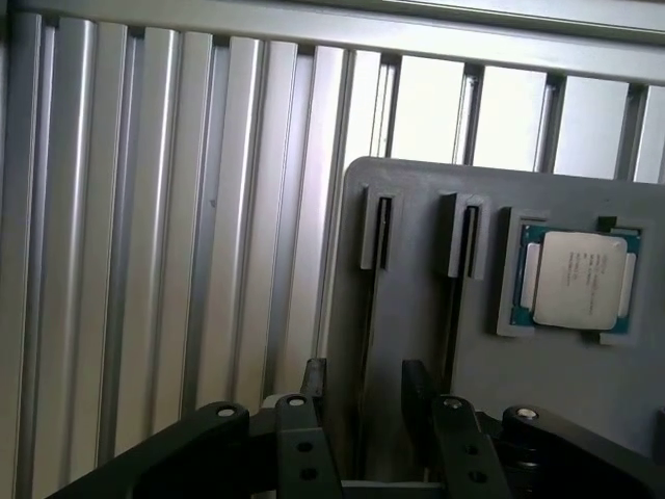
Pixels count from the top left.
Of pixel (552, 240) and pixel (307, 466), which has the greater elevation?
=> pixel (307, 466)
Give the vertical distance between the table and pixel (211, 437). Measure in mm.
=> 108
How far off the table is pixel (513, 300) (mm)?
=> 15
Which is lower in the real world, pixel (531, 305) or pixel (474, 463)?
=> pixel (531, 305)
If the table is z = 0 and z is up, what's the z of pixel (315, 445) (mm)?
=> 114
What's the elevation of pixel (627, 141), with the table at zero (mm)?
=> 0
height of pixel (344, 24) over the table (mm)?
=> 0
